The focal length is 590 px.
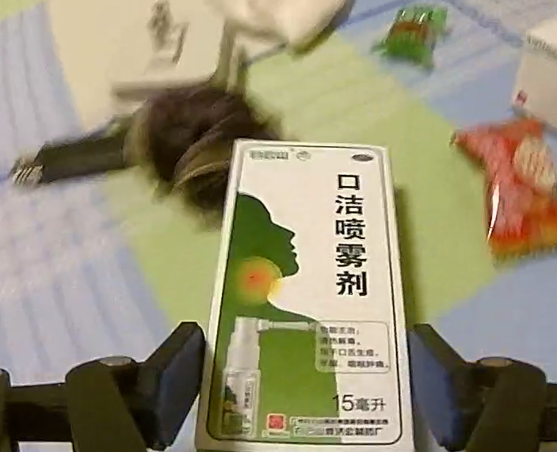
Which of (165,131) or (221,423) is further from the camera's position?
(165,131)

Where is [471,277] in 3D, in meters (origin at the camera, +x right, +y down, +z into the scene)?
(0.069, 0.019, 0.205)

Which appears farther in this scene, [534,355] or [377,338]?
[534,355]

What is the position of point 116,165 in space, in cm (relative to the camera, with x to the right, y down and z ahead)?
(-7.5, -2.8, 26.6)

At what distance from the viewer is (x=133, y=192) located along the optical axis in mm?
256

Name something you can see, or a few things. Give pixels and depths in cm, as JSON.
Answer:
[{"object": "green-and-white throat-spray carton", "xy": [308, 307], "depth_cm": 14.4}]

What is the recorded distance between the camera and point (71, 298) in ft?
0.732

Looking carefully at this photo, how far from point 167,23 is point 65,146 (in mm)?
77

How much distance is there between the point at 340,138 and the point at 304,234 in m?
0.115

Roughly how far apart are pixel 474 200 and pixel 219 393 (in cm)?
14.1

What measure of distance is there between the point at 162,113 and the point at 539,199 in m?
0.153

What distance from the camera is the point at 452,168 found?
0.791ft

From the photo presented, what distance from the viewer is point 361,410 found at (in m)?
0.128

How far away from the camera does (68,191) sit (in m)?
0.263

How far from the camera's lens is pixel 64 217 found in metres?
0.252

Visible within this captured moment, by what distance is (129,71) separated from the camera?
267mm

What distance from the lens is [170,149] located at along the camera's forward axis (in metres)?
0.233

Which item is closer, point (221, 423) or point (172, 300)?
point (221, 423)
